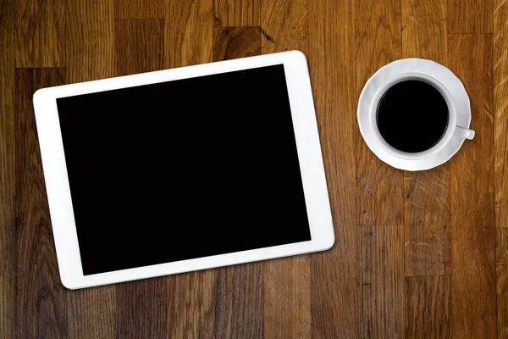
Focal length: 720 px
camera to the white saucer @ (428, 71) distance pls 63.4 cm
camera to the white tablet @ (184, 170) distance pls 64.6 cm
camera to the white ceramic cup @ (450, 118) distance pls 60.9 cm
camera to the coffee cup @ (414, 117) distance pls 61.2 cm
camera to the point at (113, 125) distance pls 64.4 cm
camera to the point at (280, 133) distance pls 64.5 cm
